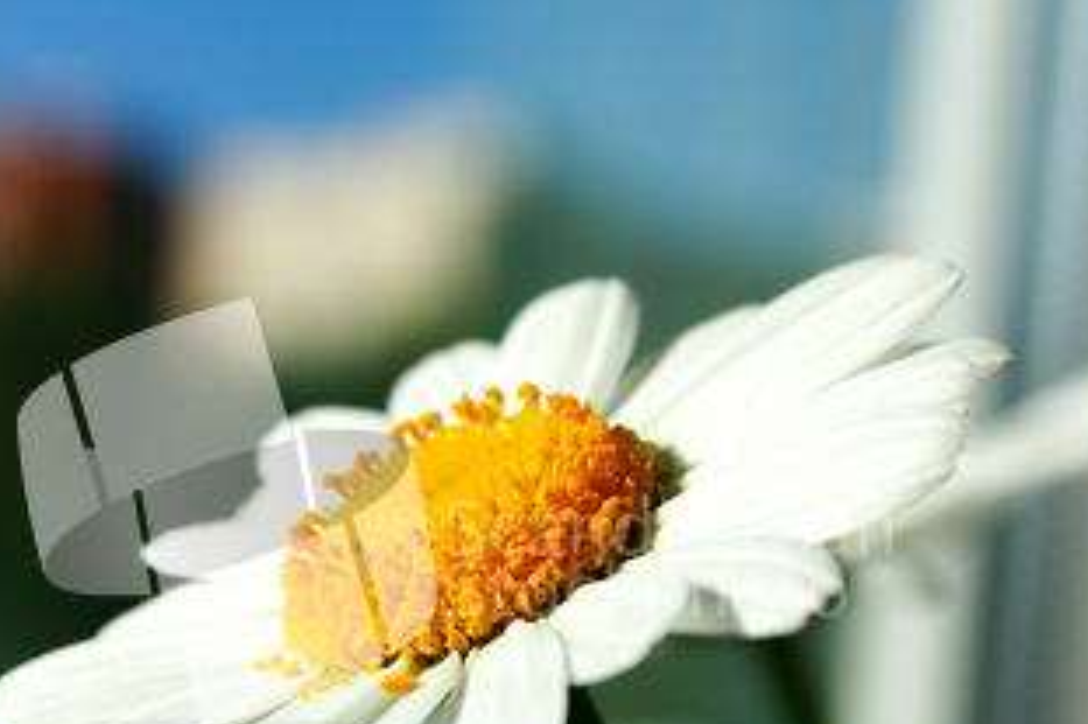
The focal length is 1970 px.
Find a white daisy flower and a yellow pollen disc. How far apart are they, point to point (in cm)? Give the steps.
White daisy flower: at (495, 592), depth ~ 8.5 cm
Yellow pollen disc: at (463, 533), depth ~ 8.8 cm
Gap in the image plane ~ 0.3 cm
Depth gap = 8.8 - 8.5 = 0.3 cm
Total distance = sqrt(gap in the image plane**2 + depth gap**2) = sqrt(0.3**2 + 0.3**2) = 0.4 cm
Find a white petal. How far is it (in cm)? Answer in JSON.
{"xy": [834, 456], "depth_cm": 7.8}
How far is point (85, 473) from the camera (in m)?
0.103
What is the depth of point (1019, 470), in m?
0.135
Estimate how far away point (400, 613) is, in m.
0.087
